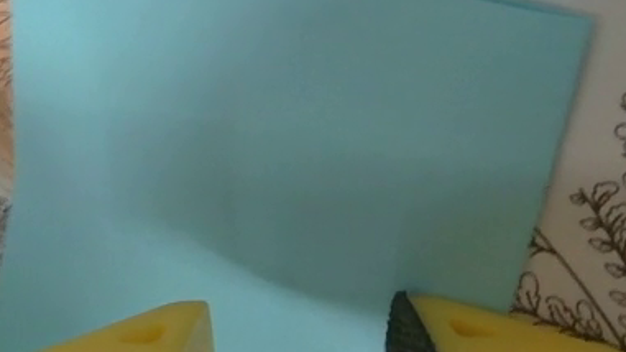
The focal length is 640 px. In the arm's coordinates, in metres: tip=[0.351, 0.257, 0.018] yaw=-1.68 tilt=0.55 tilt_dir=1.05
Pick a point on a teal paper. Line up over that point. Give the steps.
Teal paper: pixel (283, 138)
Going straight down, the gripper lands at: (328, 304)
Offset right in the image ≈ -0.007 m
Offset up in the image ≈ 0.026 m
Image right, in the arm's axes = (cos(yaw), sin(yaw)) = (cos(-1.68), sin(-1.68)) = (-0.109, -0.994)
Image up, in the arm's axes = (-sin(yaw), cos(yaw)) = (0.994, -0.109)
Move = offset right × image right + offset up × image up = -0.007 × (-0.109, -0.994) + 0.026 × (0.994, -0.109) = (0.027, 0.004) m
Goal = tip + move = (0.351, 0.257) + (0.027, 0.004) = (0.378, 0.261) m
Length of the move = √(0.027² + 0.004²) = 0.027 m
Already lined up (within 0.02 m)? 0.027 ≥ 0.02, so no
